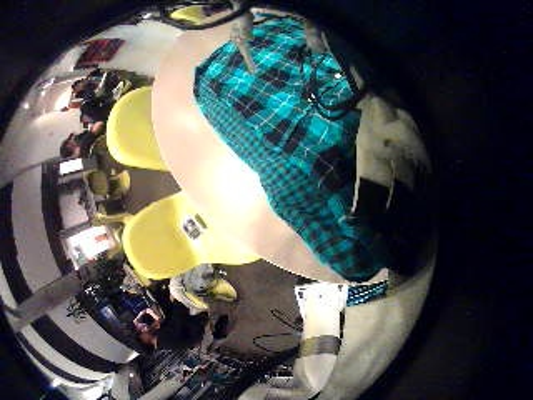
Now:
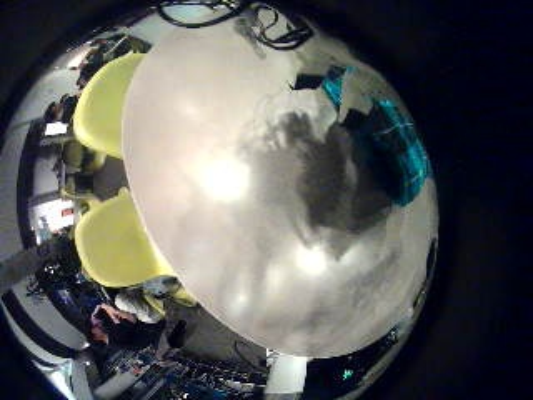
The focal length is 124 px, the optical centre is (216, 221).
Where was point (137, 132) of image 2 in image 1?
[174, 145]
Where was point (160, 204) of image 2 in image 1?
[197, 178]
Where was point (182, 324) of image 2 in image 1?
[223, 319]
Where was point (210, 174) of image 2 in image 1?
[219, 154]
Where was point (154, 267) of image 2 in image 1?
[193, 257]
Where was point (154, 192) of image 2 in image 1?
[192, 173]
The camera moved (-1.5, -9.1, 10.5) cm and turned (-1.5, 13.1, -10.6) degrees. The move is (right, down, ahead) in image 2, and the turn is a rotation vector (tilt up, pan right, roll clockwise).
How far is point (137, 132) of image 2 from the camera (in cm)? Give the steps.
Same point in image 1: (174, 145)
Lens distortion: too large to triangulate
Depth ≈ 12.9 cm
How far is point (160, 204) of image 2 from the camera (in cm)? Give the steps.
Same point in image 1: (197, 178)
Lens distortion: small
With the camera's turn undone = (197, 178) rotated by (1.5, -13.1, 10.6) degrees = (176, 166)
Shift in y = 166 - 204 = -38 px
Pixels from centre = 166 - 221 = -55 px
Depth = (focal length · move down - pixels from centre · move ahead) / shift = (124 · (-9.1) - (-55) · 10.5) / (-38) = (-1128.4 - (-577.5)) / (-38) = -550.9 / (-38) = 14.5 cm
